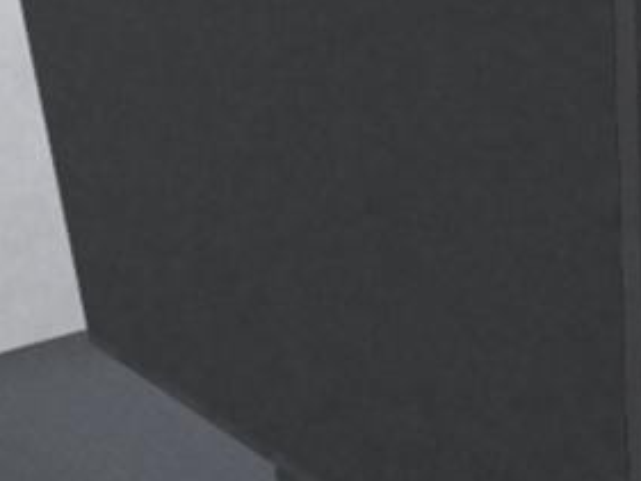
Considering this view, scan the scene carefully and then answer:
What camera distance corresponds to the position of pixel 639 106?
0.382m

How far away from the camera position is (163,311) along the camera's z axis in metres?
0.786

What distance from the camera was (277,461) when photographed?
0.695 m

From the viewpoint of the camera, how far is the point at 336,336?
1.947 feet

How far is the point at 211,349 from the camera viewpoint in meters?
0.735
